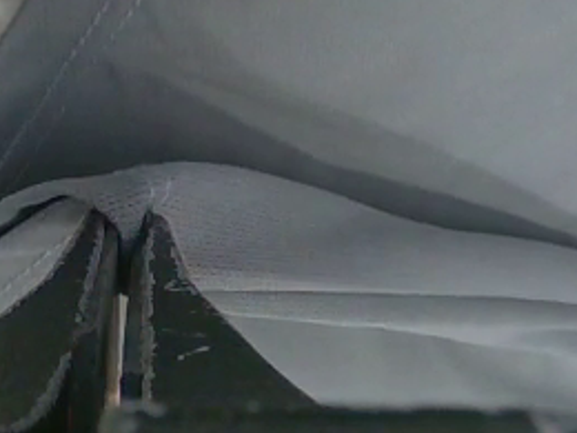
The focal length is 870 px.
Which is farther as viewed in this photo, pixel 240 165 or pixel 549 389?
pixel 549 389

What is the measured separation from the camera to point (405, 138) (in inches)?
9.41

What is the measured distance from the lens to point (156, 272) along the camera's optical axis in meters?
0.114

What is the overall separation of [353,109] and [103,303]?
0.130m

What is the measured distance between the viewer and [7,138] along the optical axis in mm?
185

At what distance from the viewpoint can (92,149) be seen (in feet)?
0.649

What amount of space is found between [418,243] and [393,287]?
0.048 feet

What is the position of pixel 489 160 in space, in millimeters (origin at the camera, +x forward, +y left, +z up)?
(259, -57, 16)

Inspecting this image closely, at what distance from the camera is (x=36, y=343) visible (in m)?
0.088

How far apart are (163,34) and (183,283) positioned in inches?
3.50

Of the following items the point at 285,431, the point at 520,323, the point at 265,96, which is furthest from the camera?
the point at 520,323

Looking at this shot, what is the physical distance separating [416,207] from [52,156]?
11.3 centimetres

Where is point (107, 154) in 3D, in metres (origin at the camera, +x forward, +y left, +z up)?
(0.201, 0.042, 0.015)

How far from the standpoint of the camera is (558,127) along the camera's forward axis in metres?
0.261

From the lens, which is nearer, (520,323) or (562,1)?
(562,1)

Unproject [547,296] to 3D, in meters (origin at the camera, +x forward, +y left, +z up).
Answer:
(0.306, -0.085, -0.026)

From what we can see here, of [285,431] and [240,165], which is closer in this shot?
[285,431]

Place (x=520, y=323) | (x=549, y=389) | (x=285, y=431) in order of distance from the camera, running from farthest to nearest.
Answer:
1. (x=549, y=389)
2. (x=520, y=323)
3. (x=285, y=431)

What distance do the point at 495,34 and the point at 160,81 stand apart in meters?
0.088

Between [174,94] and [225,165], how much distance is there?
28mm

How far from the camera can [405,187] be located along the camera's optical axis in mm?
253

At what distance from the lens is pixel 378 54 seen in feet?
0.701

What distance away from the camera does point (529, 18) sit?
0.226m
